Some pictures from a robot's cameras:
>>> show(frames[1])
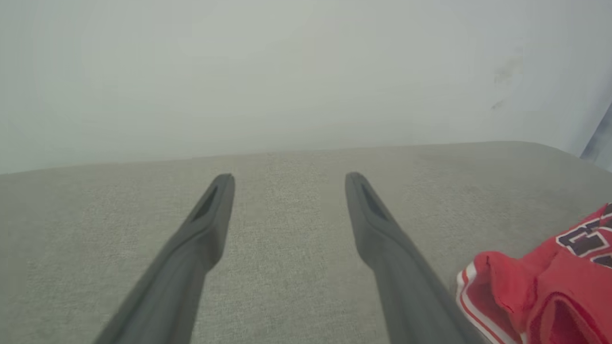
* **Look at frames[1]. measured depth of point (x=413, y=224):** 309 millimeters
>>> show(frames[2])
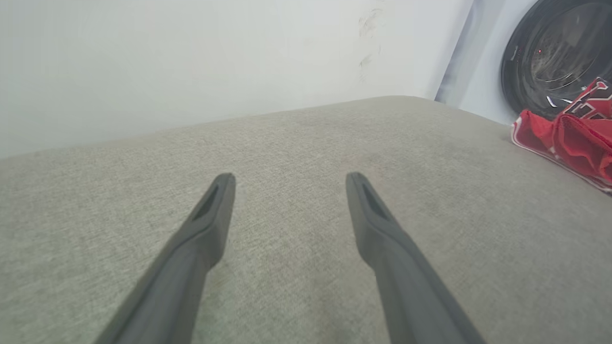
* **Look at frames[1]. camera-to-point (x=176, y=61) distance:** 520 millimeters
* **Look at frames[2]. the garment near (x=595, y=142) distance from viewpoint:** 313 millimeters
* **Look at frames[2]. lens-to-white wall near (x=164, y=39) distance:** 409 millimeters
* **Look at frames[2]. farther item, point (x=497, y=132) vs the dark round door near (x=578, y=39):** the dark round door near (x=578, y=39)
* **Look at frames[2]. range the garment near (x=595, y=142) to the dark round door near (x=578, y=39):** 807 millimeters
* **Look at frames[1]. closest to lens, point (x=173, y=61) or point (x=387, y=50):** point (x=173, y=61)
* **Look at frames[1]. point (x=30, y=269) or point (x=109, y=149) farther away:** point (x=109, y=149)
